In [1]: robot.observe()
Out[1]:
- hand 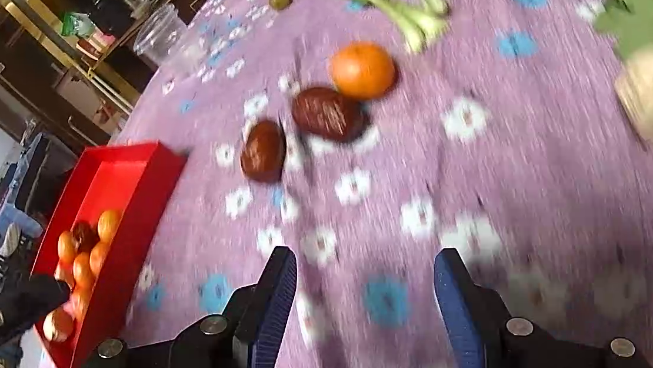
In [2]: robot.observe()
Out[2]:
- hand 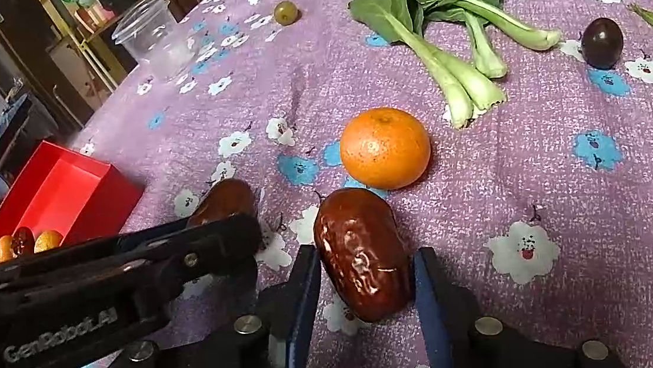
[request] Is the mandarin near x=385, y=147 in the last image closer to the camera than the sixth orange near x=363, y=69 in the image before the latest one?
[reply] yes
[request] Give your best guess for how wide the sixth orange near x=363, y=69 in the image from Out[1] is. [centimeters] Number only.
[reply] 3.6
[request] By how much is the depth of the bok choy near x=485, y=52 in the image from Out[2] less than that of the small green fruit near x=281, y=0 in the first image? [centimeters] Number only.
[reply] 19.2
